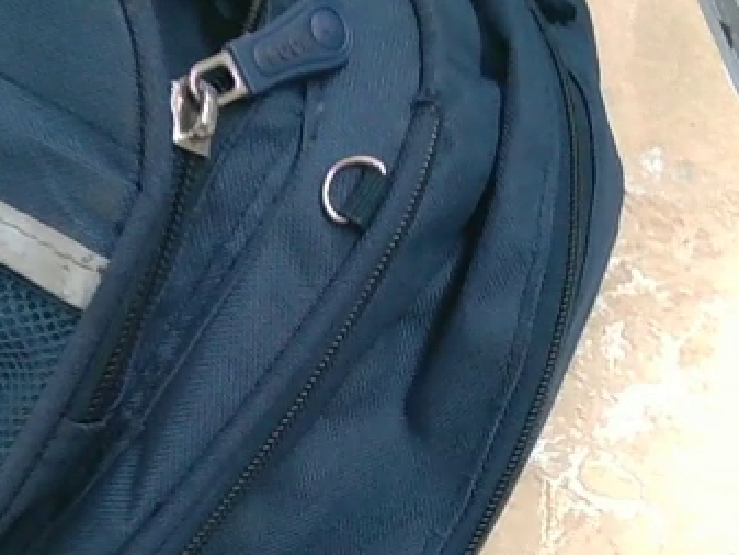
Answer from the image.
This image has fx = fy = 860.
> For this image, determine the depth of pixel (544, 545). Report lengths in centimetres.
Approx. 23.7 cm.
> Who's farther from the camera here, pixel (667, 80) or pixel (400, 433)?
Pixel (667, 80).
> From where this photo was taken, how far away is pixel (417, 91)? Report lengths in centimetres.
Approx. 17.0 cm.
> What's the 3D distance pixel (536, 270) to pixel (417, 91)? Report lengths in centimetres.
Approx. 4.9 cm.
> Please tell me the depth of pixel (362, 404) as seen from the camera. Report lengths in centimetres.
Approx. 17.7 cm.
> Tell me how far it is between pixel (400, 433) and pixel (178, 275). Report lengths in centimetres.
Approx. 6.2 cm.
